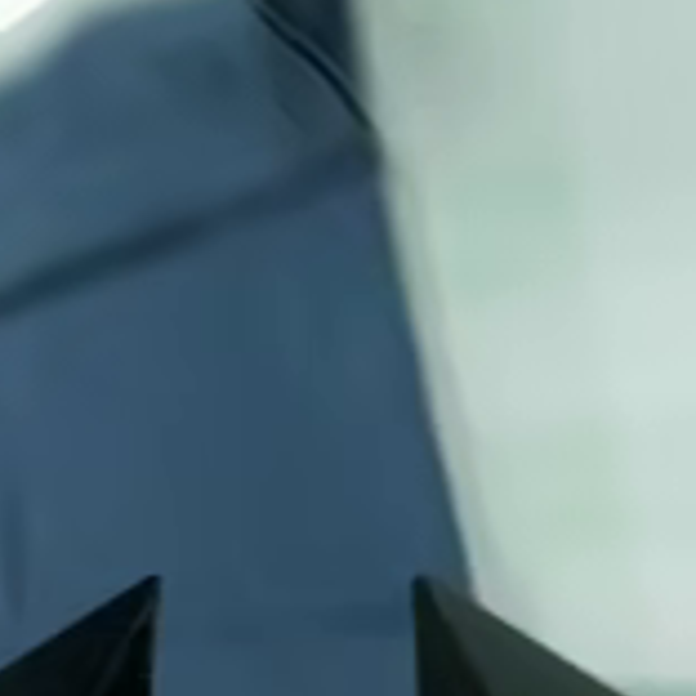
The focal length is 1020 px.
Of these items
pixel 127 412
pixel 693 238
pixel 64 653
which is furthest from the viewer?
pixel 127 412

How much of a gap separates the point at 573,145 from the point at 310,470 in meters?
0.129

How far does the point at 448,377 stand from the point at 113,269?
0.431ft

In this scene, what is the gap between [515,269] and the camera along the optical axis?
296mm

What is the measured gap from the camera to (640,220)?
0.893 ft

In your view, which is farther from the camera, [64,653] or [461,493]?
[461,493]

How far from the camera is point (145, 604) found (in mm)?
174

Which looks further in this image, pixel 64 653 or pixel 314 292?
pixel 314 292

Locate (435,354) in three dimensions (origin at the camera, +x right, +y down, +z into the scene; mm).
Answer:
(26, 2, 316)

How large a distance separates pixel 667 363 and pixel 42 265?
0.238 meters

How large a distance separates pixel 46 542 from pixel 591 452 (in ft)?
0.769

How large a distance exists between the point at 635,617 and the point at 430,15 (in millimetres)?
178

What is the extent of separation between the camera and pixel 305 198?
31.7 centimetres

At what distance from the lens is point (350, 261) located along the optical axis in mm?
314

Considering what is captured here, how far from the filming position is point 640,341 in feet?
0.905

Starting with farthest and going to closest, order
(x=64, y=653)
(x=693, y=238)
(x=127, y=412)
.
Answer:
1. (x=127, y=412)
2. (x=693, y=238)
3. (x=64, y=653)

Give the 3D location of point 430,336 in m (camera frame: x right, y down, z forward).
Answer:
(0.025, -0.003, 0.316)

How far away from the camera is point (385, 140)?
0.315 m

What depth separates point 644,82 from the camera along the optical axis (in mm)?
266

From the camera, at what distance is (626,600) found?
0.929 feet

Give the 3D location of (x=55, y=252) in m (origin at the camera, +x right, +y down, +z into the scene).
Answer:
(-0.112, -0.037, 0.387)
